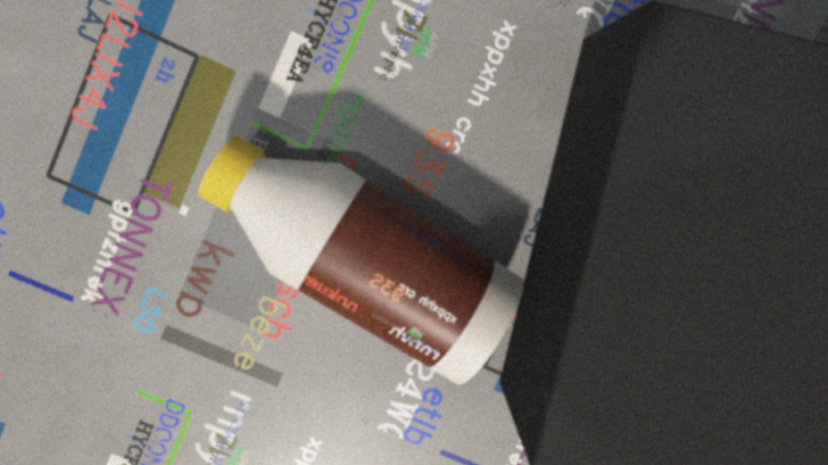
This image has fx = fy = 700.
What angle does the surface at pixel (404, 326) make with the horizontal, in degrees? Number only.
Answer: 28
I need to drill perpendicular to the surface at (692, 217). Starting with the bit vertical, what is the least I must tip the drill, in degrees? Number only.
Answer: 0
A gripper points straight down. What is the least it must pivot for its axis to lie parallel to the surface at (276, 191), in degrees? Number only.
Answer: 56
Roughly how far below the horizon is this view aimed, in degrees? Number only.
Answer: 82
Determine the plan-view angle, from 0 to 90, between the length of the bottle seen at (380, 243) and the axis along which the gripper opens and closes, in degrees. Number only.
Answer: 33
